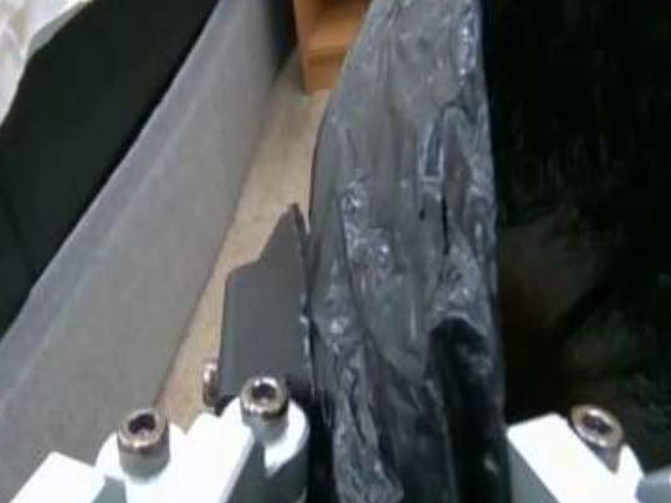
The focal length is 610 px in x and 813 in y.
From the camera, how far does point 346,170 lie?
121 mm

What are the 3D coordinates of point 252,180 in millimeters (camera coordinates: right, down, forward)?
(-137, -87, 979)

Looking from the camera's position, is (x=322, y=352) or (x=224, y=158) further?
(x=224, y=158)

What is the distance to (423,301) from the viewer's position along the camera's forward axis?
3.96 inches

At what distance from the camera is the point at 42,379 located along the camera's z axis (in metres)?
0.502

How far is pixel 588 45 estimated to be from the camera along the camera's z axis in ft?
0.559

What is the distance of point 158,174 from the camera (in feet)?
2.301

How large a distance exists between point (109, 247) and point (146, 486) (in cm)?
54.9

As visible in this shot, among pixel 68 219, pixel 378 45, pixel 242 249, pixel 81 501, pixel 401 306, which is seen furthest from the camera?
pixel 242 249

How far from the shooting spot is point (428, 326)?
0.099m

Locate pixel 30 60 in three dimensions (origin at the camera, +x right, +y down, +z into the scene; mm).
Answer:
(-284, -134, 534)

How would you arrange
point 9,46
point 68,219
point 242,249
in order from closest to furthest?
point 9,46, point 68,219, point 242,249

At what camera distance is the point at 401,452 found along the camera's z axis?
0.098 meters

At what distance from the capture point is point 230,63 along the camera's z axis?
0.931 meters

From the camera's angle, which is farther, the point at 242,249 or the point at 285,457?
the point at 242,249

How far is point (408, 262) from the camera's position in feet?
0.343

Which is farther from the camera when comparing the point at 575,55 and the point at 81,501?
the point at 575,55

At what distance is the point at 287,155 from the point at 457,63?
0.919 meters

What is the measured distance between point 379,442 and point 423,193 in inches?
1.28

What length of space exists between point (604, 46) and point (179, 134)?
2.135 ft

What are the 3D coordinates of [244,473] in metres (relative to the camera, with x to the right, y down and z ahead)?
(-0.014, 0.025, 0.090)

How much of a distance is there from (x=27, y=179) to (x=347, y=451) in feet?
1.707

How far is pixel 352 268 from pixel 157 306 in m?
0.616
